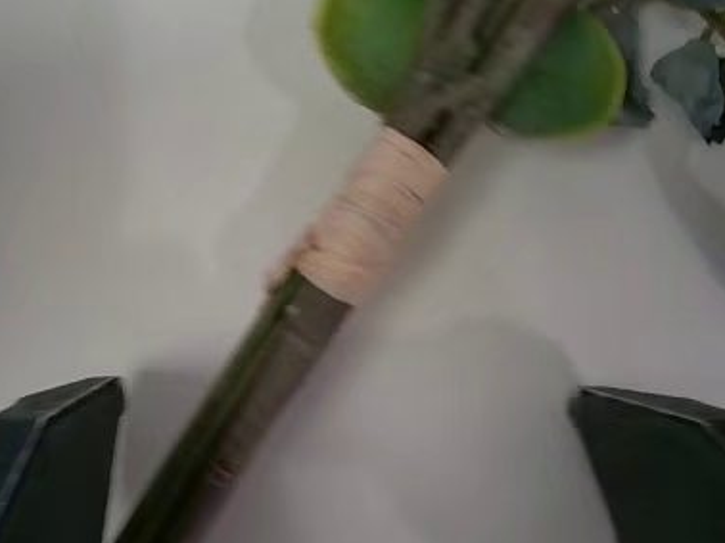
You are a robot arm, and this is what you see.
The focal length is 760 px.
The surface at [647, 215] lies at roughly 12.3 cm from the camera.
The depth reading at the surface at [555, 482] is 10.6 cm.
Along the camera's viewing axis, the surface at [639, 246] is 12.1 cm out.
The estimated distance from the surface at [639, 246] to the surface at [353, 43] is 5.3 cm.
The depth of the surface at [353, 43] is 10.6 cm.
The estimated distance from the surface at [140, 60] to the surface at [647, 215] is 8.3 cm.
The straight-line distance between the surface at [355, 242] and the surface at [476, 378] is 2.8 cm.
